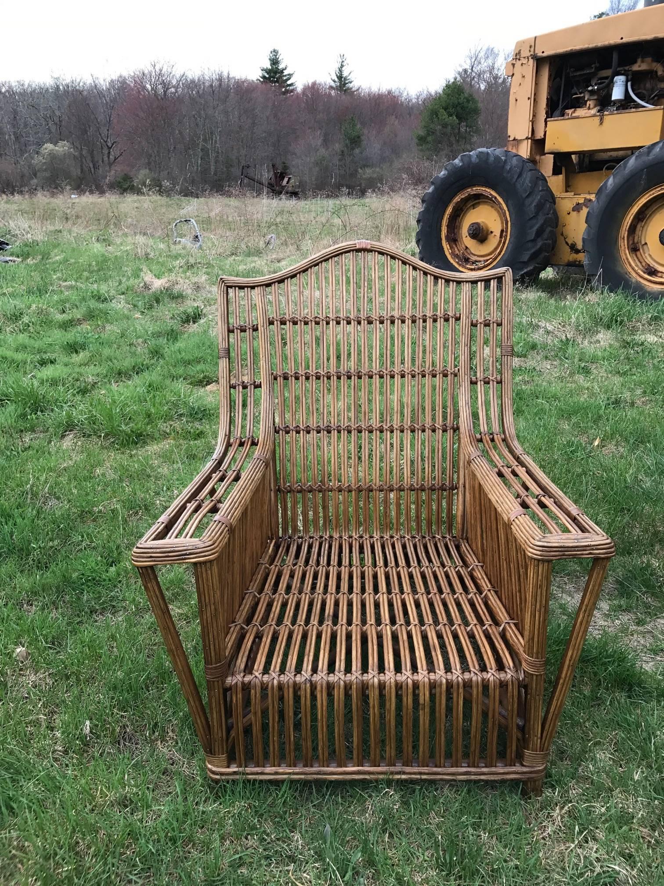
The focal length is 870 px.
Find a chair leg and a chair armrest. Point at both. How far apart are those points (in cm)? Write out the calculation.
Chair leg: pixel (572, 651), depth ≈ 152.7 cm
Chair armrest: pixel (536, 508), depth ≈ 159.1 cm
Difference across the image ≈ 25.0 cm
Depth difference = 159.1 - 152.7 = 6.4 cm
Distance = sqrt(difference across the image^2 + depth difference^2) = sqrt(25.0^2 + 6.4^2) = 25.8 cm
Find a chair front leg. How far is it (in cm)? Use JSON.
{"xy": [535, 665], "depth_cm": 150.9}
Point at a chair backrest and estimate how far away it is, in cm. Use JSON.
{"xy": [355, 387], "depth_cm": 209.9}
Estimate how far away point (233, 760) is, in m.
1.647
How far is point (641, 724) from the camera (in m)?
1.780
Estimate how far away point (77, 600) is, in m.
2.263
